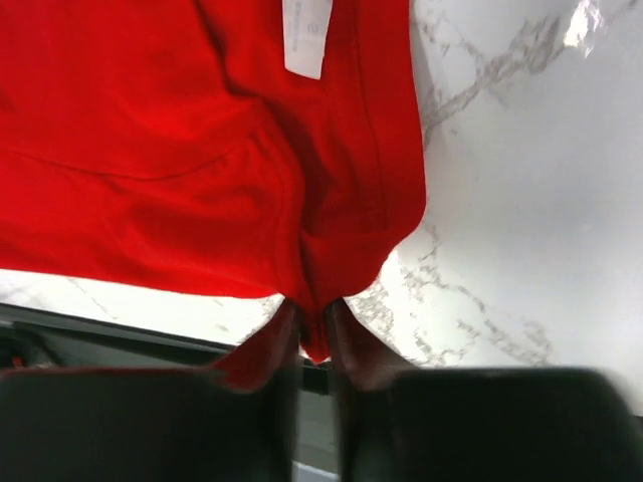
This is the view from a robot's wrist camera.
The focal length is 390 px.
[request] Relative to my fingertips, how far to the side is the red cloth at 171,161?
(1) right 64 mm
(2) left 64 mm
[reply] (2)
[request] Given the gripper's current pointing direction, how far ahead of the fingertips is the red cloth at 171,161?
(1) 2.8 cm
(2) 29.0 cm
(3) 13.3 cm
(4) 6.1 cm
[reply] (4)
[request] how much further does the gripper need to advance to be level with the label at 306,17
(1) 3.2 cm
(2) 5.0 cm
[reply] (2)
